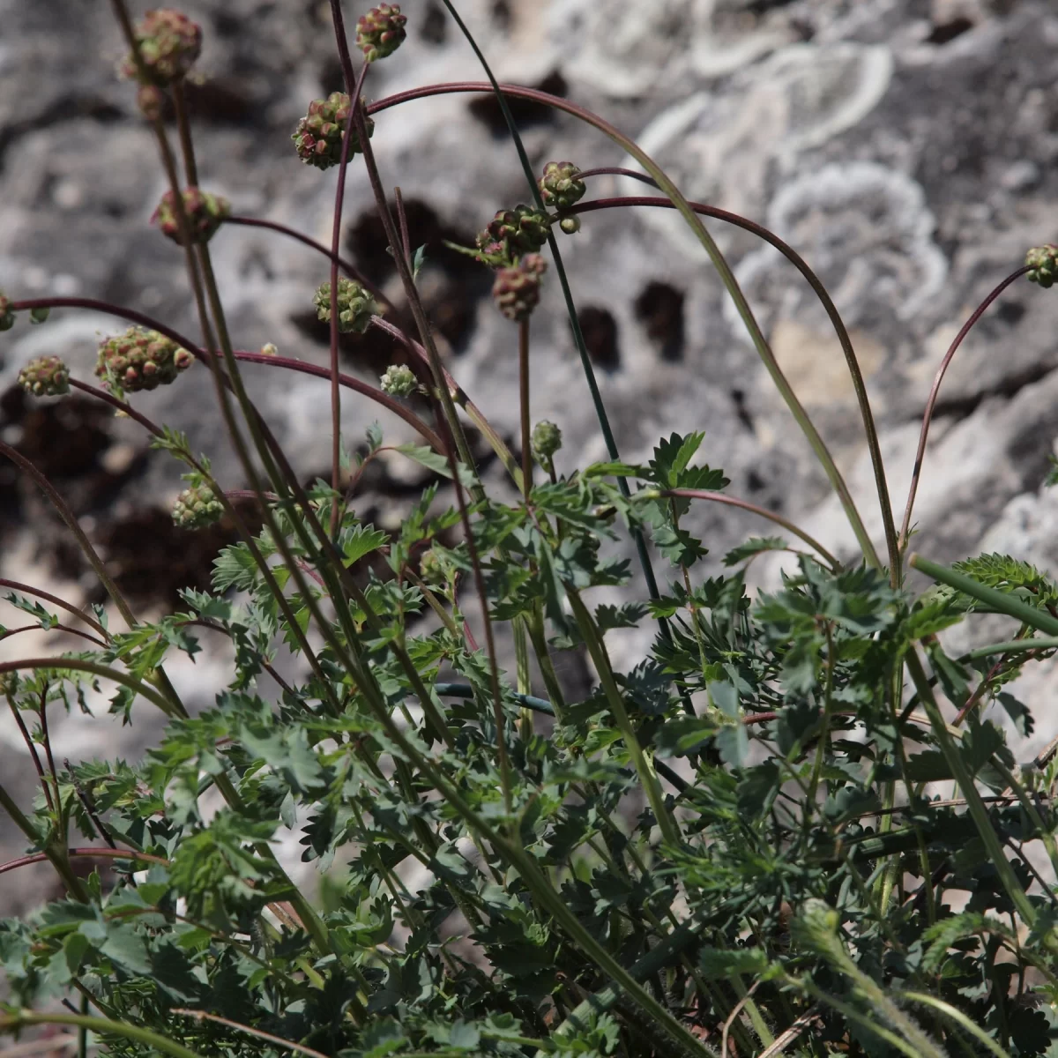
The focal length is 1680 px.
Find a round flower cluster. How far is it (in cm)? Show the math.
Pixel: (141, 360)
Edge pixels: (96, 361), (191, 358)
Span in pixels = √((191 − 96)² + (361 − 358)²) = 95 px
Actual span ≈ 1.2 cm
Depth = focal length × actual span / span in pixels = 1680 × 1.2 / 95 = 21.2 cm
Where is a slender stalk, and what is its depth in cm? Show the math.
Pixel: (438, 381)
Edge pixels: (337, 0), (508, 806)
Span in pixels = √((508 − 337)² + (806 − 0)²) = 824 px
Actual span ≈ 11.1 cm
Depth = focal length × actual span / span in pixels = 1680 × 11.1 / 824 = 22.6 cm
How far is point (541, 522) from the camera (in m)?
0.214
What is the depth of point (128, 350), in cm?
20.5
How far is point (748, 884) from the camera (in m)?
0.223
